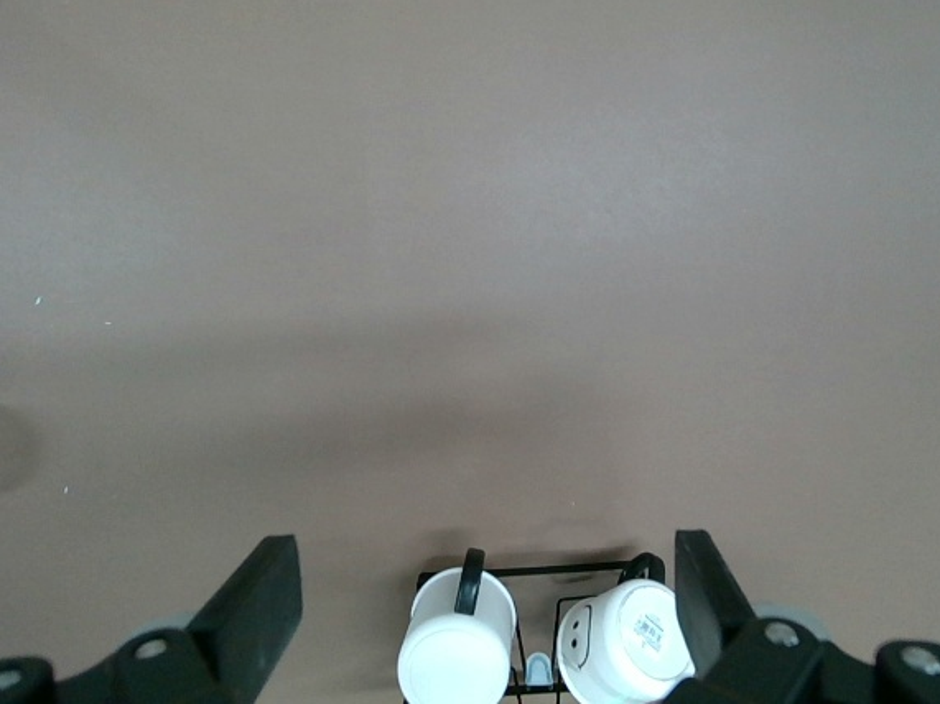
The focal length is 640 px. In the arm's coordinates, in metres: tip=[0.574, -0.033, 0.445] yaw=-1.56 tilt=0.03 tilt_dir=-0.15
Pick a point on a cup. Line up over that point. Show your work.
Cup: at (455, 655)
Spot straight below the gripper: (513, 332)
Gap right in the image ≈ -0.044 m
Gap up in the image ≈ -0.226 m
Image right, in the arm's axes = (cos(yaw), sin(yaw)) = (cos(-1.56), sin(-1.56)) = (0.011, -1.000)
Image up, in the arm's axes = (-sin(yaw), cos(yaw)) = (1.000, 0.011)
Move = gap right × image right + gap up × image up = -0.044 × (0.011, -1.000) + (-0.226) × (1.000, 0.011) = (-0.226, 0.042) m
Goal = tip + move = (0.574, -0.033) + (-0.226, 0.042) = (0.348, 0.009) m
Length of the move = √((-0.226)² + 0.042²) = 0.230 m
Lined up before moving (within 0.02 m)? 0.230 ≥ 0.02, so no
